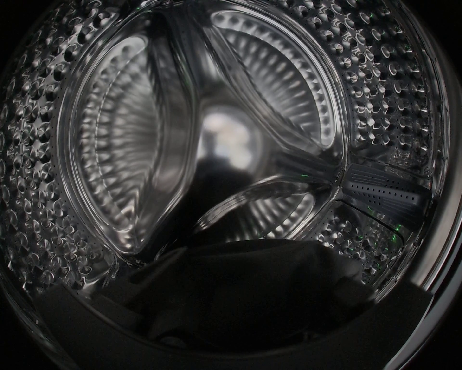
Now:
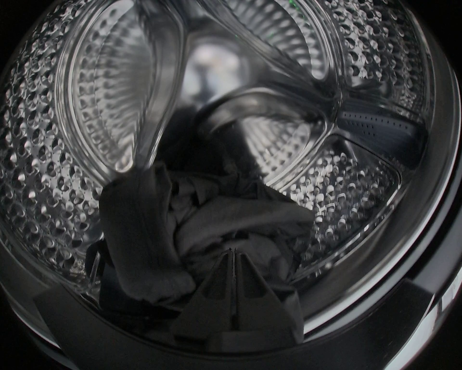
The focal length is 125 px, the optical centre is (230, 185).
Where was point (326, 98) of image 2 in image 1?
[331, 166]
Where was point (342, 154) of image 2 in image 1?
[347, 221]
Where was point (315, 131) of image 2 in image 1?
[320, 198]
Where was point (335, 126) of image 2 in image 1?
[340, 192]
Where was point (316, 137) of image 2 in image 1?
[320, 203]
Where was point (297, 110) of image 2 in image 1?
[305, 182]
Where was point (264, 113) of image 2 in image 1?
[274, 188]
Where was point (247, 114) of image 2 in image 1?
[258, 191]
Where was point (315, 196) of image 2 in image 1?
hidden
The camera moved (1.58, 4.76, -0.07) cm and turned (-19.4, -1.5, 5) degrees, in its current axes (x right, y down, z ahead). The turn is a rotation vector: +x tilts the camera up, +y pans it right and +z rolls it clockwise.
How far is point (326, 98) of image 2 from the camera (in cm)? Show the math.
Same point in image 1: (331, 166)
Lens distortion: too large to triangulate
Depth by eye ~ 17.8 cm
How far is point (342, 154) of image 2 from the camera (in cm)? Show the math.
Same point in image 1: (347, 221)
Lens distortion: too large to triangulate
Depth by eye ~ 19.5 cm
